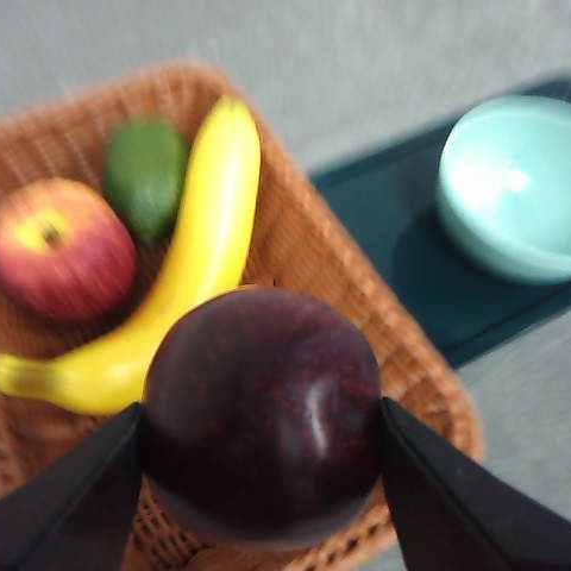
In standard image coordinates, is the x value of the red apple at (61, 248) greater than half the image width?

no

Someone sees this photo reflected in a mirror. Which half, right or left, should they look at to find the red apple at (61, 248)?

right

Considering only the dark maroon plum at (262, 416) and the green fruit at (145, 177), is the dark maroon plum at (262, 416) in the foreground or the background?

the foreground

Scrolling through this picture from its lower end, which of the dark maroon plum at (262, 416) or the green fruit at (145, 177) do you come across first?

the dark maroon plum

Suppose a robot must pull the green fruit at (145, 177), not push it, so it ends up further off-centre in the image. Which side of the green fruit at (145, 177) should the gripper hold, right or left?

left

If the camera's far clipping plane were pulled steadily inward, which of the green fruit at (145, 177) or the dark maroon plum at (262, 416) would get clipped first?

the green fruit

